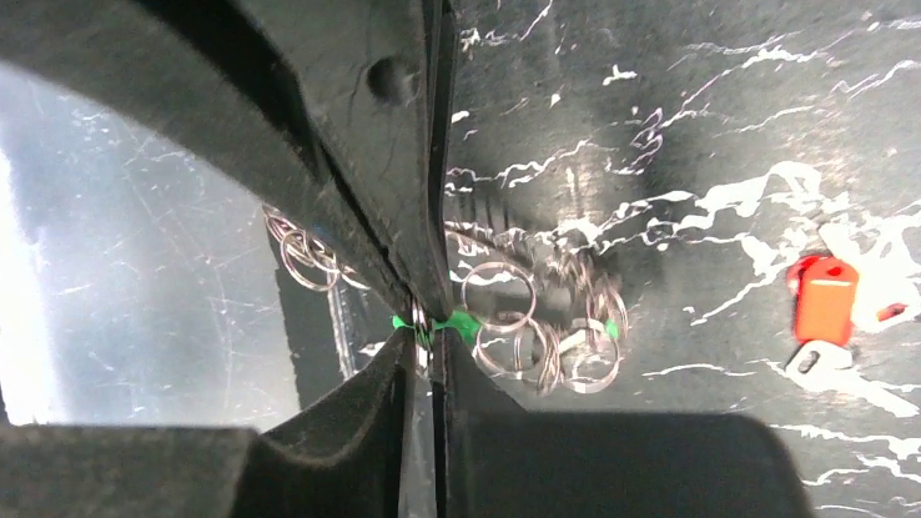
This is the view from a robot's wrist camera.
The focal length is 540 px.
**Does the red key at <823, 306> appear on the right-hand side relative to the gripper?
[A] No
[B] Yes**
B

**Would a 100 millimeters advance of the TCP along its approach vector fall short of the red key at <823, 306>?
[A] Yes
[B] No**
B

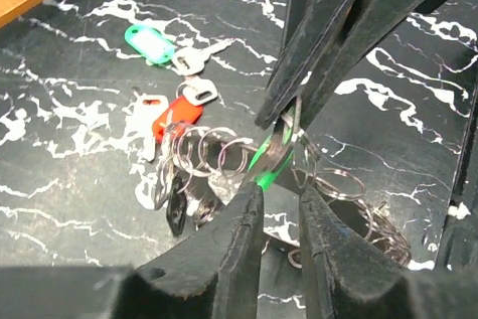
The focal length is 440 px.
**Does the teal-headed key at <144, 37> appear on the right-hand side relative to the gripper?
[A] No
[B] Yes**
A

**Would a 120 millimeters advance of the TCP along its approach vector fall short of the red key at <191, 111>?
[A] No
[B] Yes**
B

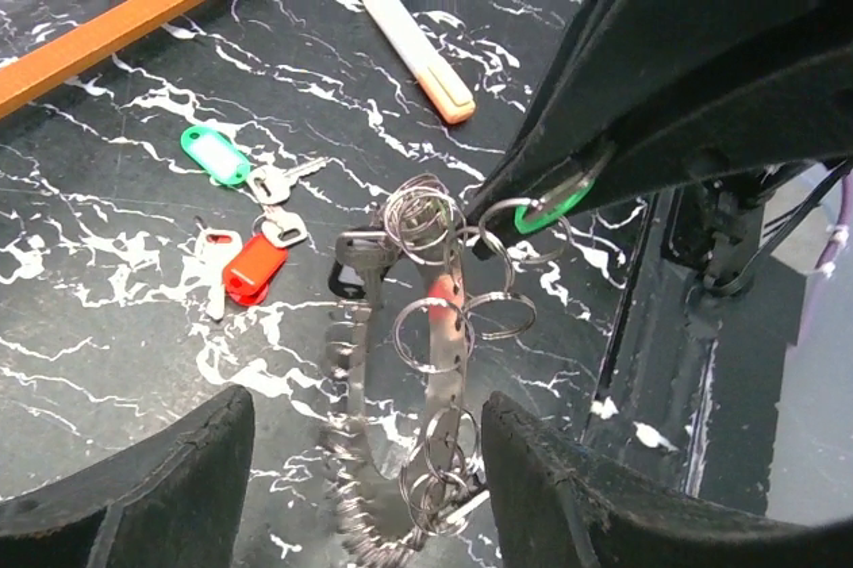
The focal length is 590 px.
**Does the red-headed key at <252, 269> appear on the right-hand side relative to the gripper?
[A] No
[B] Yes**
A

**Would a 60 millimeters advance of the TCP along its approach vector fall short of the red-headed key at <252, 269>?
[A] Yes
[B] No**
A

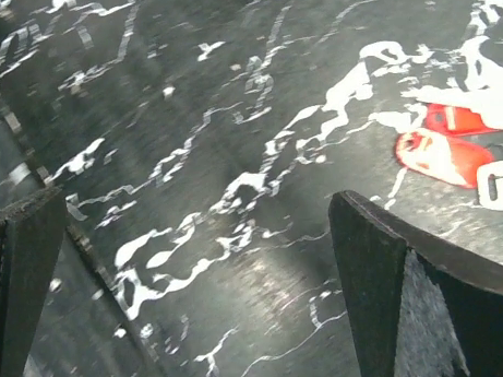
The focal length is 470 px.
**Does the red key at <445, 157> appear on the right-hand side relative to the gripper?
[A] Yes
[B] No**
A

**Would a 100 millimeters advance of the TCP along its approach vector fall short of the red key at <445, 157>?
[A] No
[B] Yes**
A

